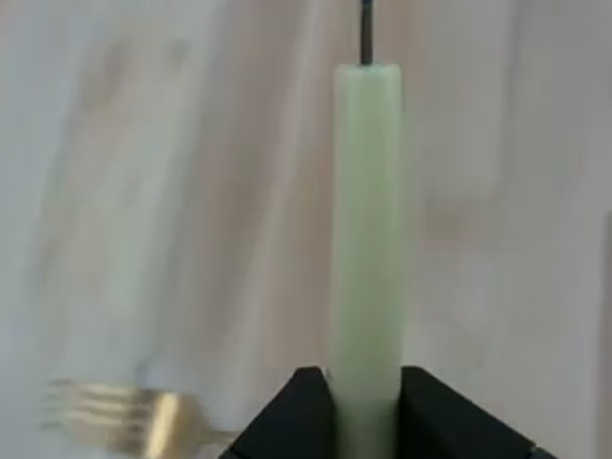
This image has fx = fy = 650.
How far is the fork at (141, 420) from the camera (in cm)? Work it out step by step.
Physical span ≈ 2.4 cm
Endpoints: (137, 455), (145, 387)
Span in the image = √((145 − 137)² + (455 − 387)²) = 68 px
Depth = focal length × physical span / span in the image = 650 × 2.4 / 68 = 22.9 cm
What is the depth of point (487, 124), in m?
0.264
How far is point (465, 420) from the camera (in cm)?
8.3
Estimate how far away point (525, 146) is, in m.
0.261
